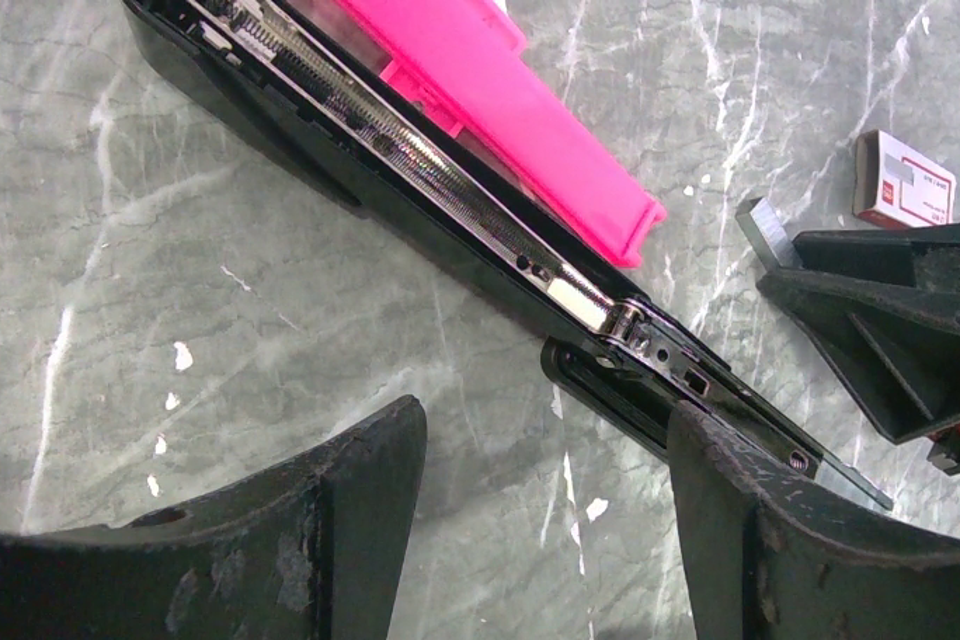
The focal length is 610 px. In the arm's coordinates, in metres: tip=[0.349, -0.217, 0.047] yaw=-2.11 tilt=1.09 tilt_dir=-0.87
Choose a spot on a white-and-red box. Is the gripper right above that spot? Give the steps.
White-and-red box: at (904, 197)
Spot straight below the gripper: (481, 410)
Error right in the picture ≈ 0.206 m
Error up in the picture ≈ 0.101 m
Picture right, in the arm's axes = (cos(yaw), sin(yaw)) = (cos(-2.11), sin(-2.11)) = (-0.513, -0.858)
Picture up, in the arm's axes = (-sin(yaw), cos(yaw)) = (0.858, -0.513)
Move = error right × picture right + error up × picture up = 0.206 × (-0.513, -0.858) + 0.101 × (0.858, -0.513) = (-0.019, -0.229) m
Target = tip + move = (0.349, -0.217) + (-0.019, -0.229) = (0.330, -0.446) m
Distance to move = √((-0.019)² + (-0.229)²) = 0.230 m
Lined up (within 0.02 m)? 0.230 ≥ 0.02, so no
